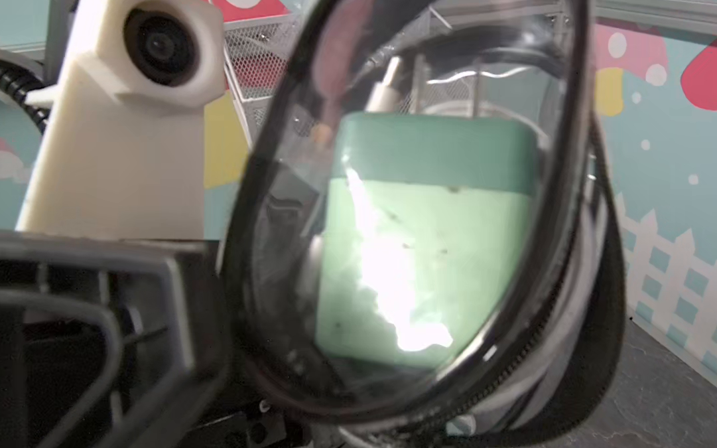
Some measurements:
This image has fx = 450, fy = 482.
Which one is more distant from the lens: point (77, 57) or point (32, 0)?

point (32, 0)

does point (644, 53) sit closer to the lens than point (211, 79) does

no

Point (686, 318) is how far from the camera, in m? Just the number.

0.57

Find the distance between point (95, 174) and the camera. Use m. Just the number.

0.14

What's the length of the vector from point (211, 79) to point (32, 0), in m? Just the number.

0.43

